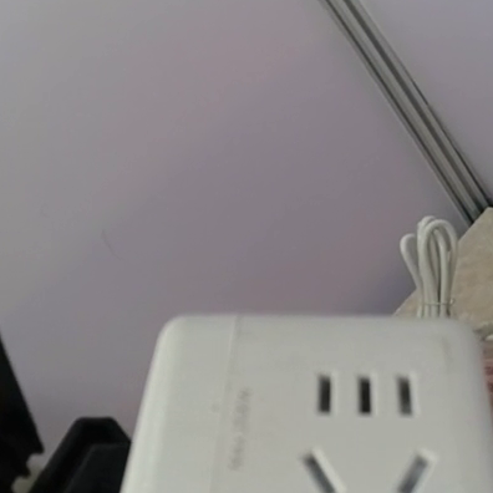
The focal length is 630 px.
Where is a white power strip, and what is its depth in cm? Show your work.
Location: (294, 428)
Edge pixels: (137, 428), (492, 428)
Span in pixels = 492 - 137 = 355 px
Actual span: about 5.4 cm
Depth = focal length * actual span / span in pixels = 630 * 5.4 / 355 = 9.6 cm
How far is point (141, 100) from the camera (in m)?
0.68
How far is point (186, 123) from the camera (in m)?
0.71
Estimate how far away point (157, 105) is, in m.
0.69
